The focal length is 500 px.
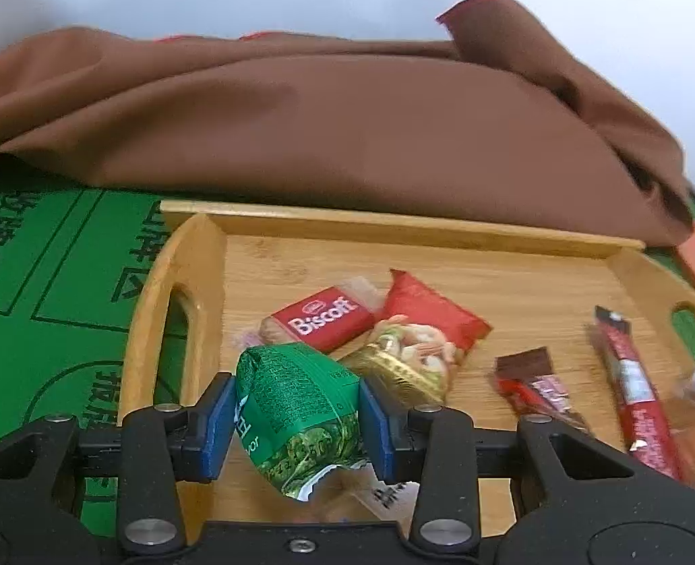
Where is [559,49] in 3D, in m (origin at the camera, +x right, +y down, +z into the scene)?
(0.262, -0.276, 0.524)

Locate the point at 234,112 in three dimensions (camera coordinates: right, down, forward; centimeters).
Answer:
(-7.8, -11.9, 33.1)

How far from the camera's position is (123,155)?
1.070 ft

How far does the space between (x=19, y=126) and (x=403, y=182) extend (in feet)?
0.906

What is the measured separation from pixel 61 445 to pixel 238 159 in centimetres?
27.9

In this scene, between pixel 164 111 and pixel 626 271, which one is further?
pixel 626 271

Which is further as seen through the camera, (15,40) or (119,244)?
(15,40)

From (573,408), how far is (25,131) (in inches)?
15.29

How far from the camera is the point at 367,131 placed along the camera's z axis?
360mm

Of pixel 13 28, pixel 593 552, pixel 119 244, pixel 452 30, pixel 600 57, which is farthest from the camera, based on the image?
pixel 600 57

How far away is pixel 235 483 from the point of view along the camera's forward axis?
184mm

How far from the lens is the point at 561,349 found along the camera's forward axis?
0.280 m

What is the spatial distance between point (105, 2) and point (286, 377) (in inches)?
33.49

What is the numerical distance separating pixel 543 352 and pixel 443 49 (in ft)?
1.584

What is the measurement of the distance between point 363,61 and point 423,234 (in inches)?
6.60

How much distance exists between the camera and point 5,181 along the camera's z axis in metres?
0.326

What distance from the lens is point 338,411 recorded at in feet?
0.444

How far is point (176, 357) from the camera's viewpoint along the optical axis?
0.230 m

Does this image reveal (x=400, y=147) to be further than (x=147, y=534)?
Yes

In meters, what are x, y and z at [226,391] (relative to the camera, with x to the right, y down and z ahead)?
(-0.032, 0.030, 0.131)

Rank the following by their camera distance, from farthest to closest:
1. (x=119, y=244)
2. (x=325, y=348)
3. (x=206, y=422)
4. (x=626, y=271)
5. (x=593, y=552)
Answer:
(x=626, y=271) → (x=119, y=244) → (x=325, y=348) → (x=206, y=422) → (x=593, y=552)

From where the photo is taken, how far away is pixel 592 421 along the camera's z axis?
0.240m

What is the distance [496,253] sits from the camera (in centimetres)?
34.5
